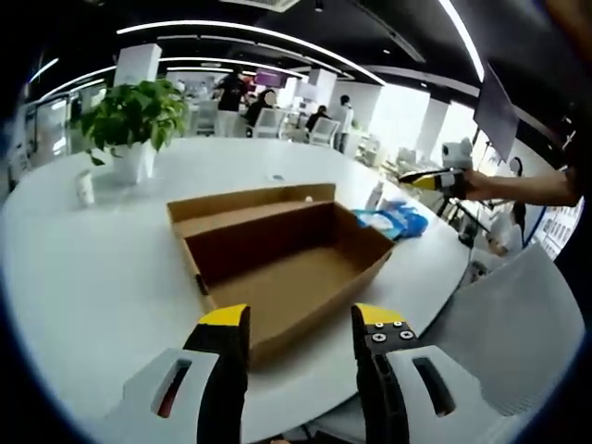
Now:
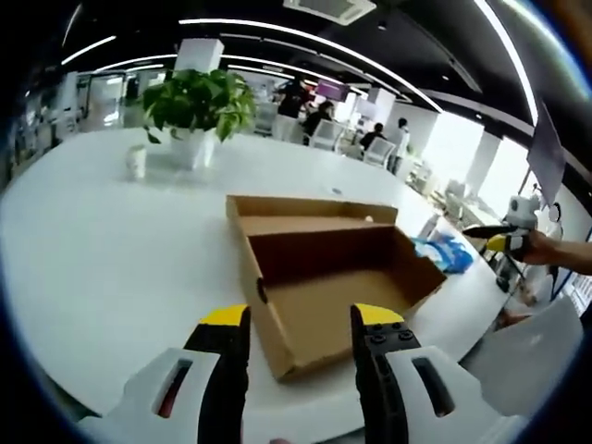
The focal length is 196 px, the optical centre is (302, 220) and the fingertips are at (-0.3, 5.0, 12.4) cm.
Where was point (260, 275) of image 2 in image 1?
[197, 272]
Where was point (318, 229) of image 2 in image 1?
[255, 218]
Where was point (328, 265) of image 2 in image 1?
[273, 251]
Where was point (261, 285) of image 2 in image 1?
[200, 281]
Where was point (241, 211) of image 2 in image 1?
[177, 216]
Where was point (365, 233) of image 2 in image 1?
[305, 214]
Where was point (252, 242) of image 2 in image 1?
[189, 244]
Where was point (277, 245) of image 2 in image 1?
[215, 242]
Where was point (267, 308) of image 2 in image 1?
[207, 301]
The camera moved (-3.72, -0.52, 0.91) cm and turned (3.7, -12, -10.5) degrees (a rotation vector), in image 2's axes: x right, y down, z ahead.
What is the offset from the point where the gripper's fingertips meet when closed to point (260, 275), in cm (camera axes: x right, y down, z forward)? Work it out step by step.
In image 1: (197, 272)
Lens distortion: too large to triangulate
Estimated depth: about 17.7 cm
Right of the camera: about -4.0 cm
Down from the camera: about 5.1 cm
From the fingertips = (right, down, depth) - fingertips = (-4.0, 5.1, 17.7) - (-0.3, 5.0, 12.4) = (-3.7, 0.1, 5.3) cm
Would the fingertips close on that exact spot? no
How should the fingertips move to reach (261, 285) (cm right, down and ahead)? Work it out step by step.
In image 1: (200, 281)
Lens distortion: too large to triangulate
Estimated depth: about 17.6 cm
Right of the camera: about -3.9 cm
Down from the camera: about 6.1 cm
From the fingertips = (right, down, depth) - fingertips = (-3.9, 6.1, 17.6) - (-0.3, 5.0, 12.4) = (-3.6, 1.1, 5.2) cm
Would the fingertips close on that exact spot? no
